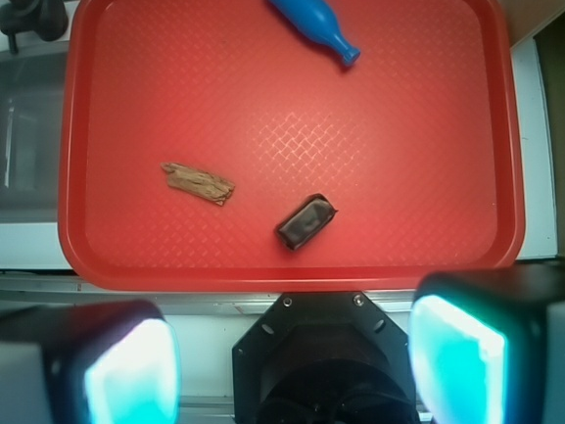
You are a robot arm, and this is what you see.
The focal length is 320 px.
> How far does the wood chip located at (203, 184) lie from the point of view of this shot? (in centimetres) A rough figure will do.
27 centimetres
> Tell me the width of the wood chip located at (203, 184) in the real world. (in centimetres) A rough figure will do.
2 centimetres
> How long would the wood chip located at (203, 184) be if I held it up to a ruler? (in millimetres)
64 millimetres
